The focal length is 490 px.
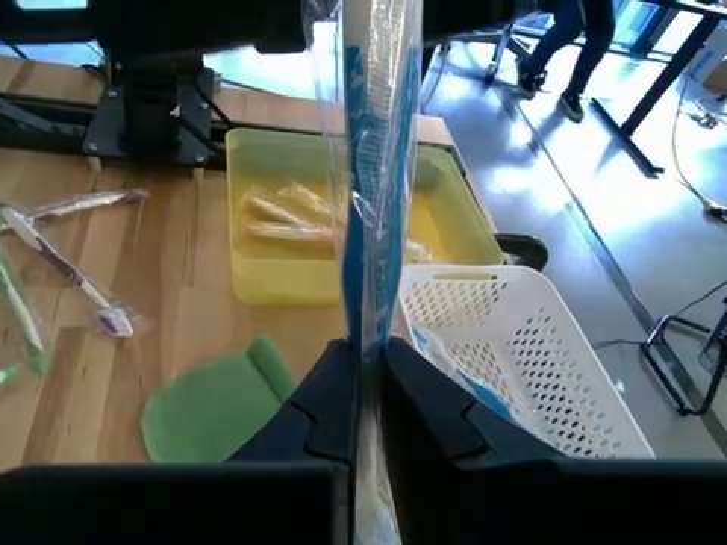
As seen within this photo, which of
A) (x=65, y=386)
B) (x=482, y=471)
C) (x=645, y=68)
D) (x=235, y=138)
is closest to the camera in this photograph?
(x=482, y=471)

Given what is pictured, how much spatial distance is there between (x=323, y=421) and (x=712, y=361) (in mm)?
1890

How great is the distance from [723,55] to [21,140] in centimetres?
442.6

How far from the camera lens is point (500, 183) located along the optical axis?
2.327 metres

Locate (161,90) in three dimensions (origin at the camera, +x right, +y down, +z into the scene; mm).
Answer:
(-204, -184, 477)

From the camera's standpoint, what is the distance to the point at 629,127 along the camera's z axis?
297.7 centimetres

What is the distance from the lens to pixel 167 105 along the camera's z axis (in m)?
0.489

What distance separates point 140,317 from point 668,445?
168.3 centimetres

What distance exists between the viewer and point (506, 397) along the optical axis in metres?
0.434

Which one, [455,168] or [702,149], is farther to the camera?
[702,149]

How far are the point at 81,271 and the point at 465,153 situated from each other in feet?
7.338

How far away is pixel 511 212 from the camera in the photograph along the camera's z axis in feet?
7.169

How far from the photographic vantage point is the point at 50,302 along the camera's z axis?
37.6cm

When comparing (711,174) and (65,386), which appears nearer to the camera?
(65,386)

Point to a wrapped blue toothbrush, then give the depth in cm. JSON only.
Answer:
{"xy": [371, 182], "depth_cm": 8.5}

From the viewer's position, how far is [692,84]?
3.775 metres

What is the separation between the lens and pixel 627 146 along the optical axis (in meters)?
2.920

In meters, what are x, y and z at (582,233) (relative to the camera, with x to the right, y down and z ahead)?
(0.948, -0.168, 2.218)
